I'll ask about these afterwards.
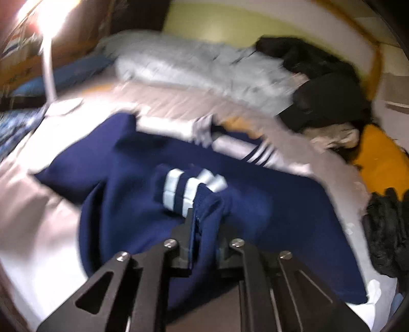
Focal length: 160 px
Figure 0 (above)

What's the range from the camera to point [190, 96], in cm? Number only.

51

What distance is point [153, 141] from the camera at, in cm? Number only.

25

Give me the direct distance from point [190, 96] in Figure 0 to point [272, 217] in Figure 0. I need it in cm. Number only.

48

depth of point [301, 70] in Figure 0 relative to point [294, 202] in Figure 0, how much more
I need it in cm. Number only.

28

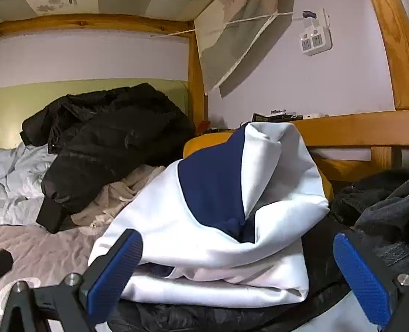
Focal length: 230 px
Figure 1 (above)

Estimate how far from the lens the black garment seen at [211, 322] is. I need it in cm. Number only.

15

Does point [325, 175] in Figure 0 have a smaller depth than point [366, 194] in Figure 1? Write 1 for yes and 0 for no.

0

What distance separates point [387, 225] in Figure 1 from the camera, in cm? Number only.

12

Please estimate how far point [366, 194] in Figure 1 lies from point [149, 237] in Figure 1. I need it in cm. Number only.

31

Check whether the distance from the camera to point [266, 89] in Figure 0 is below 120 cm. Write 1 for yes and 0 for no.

1

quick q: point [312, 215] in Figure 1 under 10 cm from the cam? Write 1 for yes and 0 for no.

0

